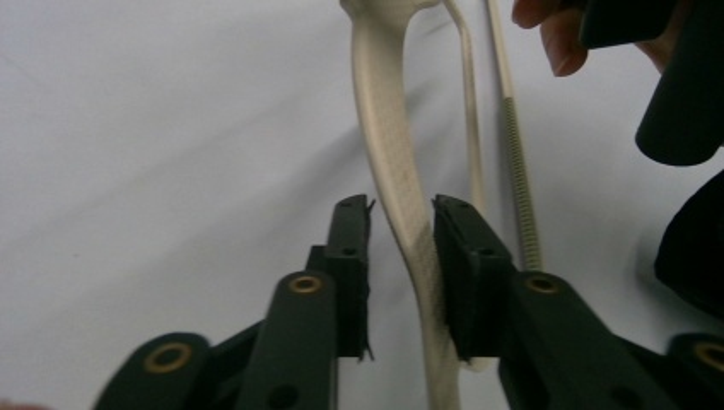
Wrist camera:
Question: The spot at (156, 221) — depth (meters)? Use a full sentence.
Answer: The estimated depth of the spot at (156, 221) from the camera is 0.132 meters.

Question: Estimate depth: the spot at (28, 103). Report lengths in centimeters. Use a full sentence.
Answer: The spot at (28, 103) appears at a camera distance of 14.2 centimeters.

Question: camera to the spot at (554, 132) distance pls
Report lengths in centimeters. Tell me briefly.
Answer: The spot at (554, 132) is at a depth of 21.3 centimeters.

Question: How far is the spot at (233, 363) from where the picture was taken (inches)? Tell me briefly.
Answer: The spot at (233, 363) sits 2.5 inches from the camera.

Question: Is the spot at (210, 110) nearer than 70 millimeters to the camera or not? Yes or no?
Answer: No.

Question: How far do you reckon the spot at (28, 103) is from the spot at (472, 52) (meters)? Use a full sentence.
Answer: A straight line from the spot at (28, 103) to the spot at (472, 52) would be 0.224 meters long.

